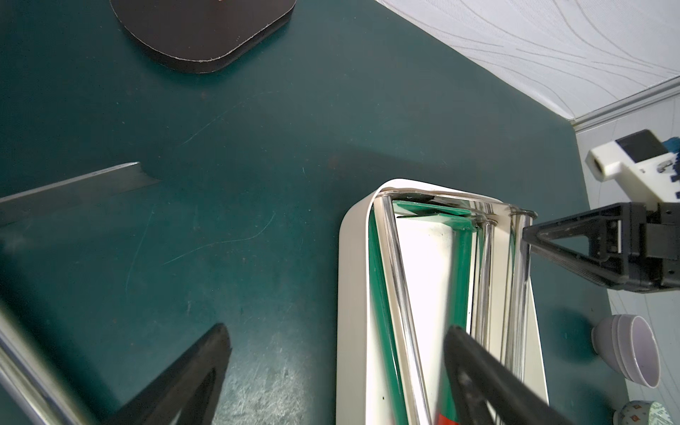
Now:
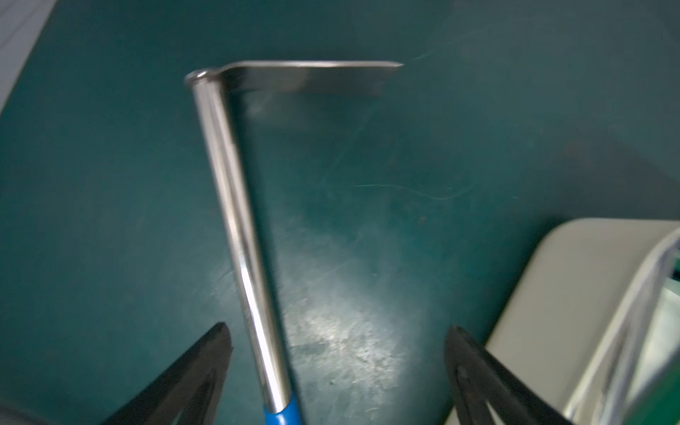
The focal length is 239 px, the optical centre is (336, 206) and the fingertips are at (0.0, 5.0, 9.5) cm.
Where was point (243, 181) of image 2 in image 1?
[10, 318]
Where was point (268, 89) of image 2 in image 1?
[27, 217]
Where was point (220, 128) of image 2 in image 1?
out of view
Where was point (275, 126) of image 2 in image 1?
[47, 247]
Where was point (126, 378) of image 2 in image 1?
out of view
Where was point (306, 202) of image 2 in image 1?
[116, 301]
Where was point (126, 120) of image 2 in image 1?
out of view
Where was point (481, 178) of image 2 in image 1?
[278, 207]
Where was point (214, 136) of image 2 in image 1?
out of view
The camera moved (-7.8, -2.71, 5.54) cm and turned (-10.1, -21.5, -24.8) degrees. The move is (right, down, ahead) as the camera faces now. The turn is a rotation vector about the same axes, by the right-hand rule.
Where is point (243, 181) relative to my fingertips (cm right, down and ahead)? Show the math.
In image 1: (10, 318)
Lens distortion: small
Corrected for the turn = (10, 318) rotated by (10.1, 21.5, 24.8) degrees = (184, 162)
Disparity in x = 184 - 243 = -59 px
Pixels from centre = 184 - 336 = -152 px
Depth = (focal length * move right - pixels from centre * move ahead) / disparity = (239 * (-7.8) - (-152) * 5.54) / (-59) = (-1864.2 - (-842.08)) / (-59) = -1022.12 / (-59) = 17.3 cm
Right of the camera = (x - centre x) * depth / focal length = (243 - 336) * 17.3 / 239 = -6.7 cm
Down from the camera = (y - centre y) * depth / focal length = (181 - 206) * 17.3 / 239 = -1.8 cm
From the fingertips = (right, down, depth) - fingertips = (-6.7, -1.8, 17.3) - (0.0, 5.0, 9.5) = (-6.7, -6.8, 7.8) cm
Would closing now pinch that exact spot? no
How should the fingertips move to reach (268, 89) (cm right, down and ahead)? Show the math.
In image 1: (27, 217)
Lens distortion: small
Corrected for the turn = (27, 217) rotated by (10.1, 21.5, 24.8) degrees = (208, 96)
Disparity in x = 208 - 268 = -60 px
Pixels from centre = 208 - 336 = -128 px
Depth = (focal length * move right - pixels from centre * move ahead) / disparity = (239 * (-7.8) - (-128) * 5.54) / (-60) = (-1864.2 - (-709.12)) / (-60) = -1155.08 / (-60) = 19.3 cm
Right of the camera ~ -5.4 cm
Down from the camera ~ -8.8 cm
From the fingertips = (right, down, depth) - fingertips = (-5.4, -8.8, 19.3) - (0.0, 5.0, 9.5) = (-5.4, -13.8, 9.8) cm
Would closing now pinch that exact spot? no
